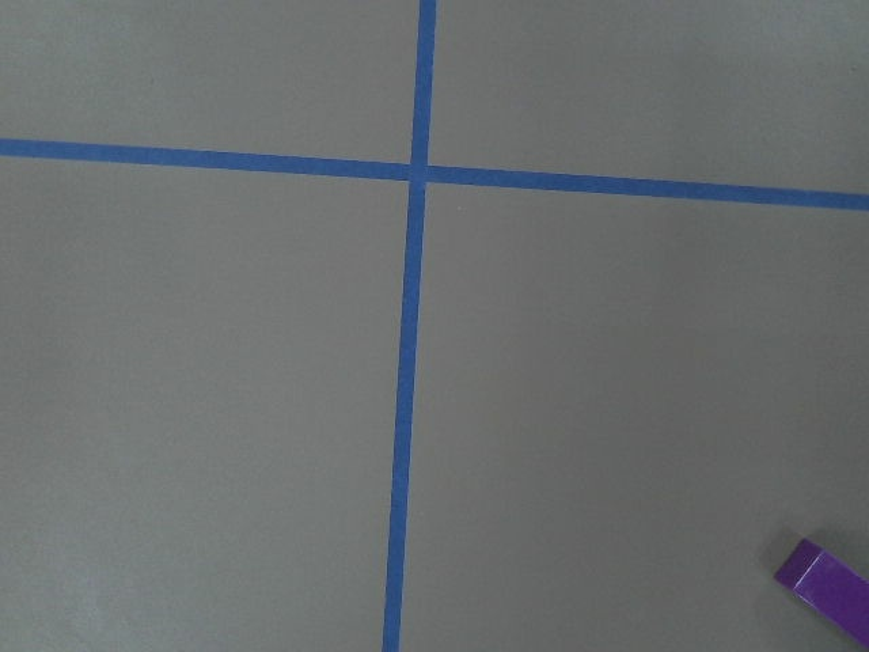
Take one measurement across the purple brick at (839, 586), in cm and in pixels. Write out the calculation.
Actual span ≈ 3.1 cm
Edge pixels: (819, 613), (852, 569)
Apparent span = √((852 - 819)² + (613 - 569)²) = 55 px
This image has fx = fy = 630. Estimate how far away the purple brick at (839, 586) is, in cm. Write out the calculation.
Distance = focal length × actual span / apparent span = 630 × 3.1 / 55 = 35.5 cm
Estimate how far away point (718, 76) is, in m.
0.37
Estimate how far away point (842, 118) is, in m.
0.37
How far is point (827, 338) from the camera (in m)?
0.38
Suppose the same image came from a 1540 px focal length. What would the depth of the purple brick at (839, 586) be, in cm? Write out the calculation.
Distance = focal length × actual span / apparent span = 1540 × 3.1 / 55 = 86.8 cm
